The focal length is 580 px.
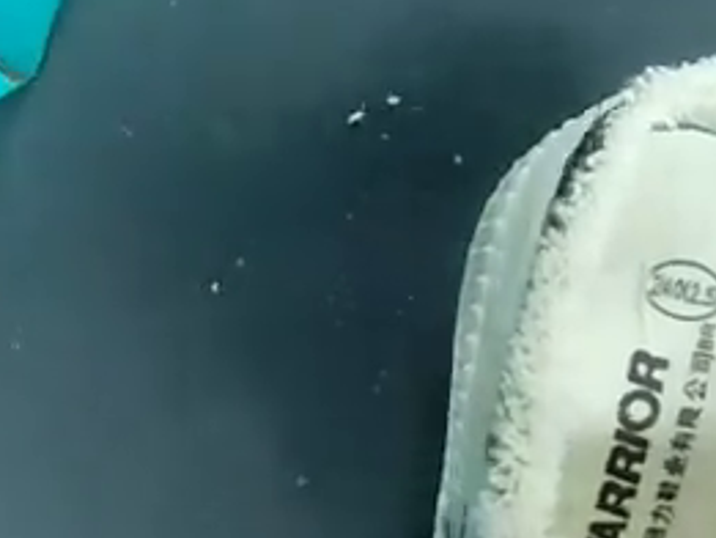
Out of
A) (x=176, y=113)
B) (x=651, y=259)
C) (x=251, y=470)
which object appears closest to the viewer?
(x=651, y=259)

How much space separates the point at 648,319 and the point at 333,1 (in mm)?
138

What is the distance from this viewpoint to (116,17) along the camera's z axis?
0.184 metres

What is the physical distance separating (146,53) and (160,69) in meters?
0.010

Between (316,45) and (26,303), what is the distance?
12.1 cm

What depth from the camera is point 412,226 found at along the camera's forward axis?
0.162 m

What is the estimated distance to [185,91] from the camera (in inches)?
6.90

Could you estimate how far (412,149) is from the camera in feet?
0.543

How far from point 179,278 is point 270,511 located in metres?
0.071

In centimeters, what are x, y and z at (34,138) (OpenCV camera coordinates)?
(-11.5, -5.0, 17.9)

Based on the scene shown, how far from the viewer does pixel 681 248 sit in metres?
0.116

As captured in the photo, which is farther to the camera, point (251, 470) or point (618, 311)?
point (251, 470)

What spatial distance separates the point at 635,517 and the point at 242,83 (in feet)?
0.535

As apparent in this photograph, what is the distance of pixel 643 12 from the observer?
170 millimetres

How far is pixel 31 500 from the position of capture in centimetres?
15.7

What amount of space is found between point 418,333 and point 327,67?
0.283 ft

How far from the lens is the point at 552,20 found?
171 millimetres

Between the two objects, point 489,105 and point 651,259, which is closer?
point 651,259

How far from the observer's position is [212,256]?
16.5cm

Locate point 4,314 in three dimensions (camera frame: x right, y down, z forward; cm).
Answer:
(-11.9, 0.8, 16.8)

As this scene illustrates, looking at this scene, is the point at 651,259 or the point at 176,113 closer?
the point at 651,259

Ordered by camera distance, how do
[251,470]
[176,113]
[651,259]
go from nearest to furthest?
[651,259], [251,470], [176,113]

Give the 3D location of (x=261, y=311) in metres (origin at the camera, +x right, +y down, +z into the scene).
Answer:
(-0.027, 0.011, 0.161)
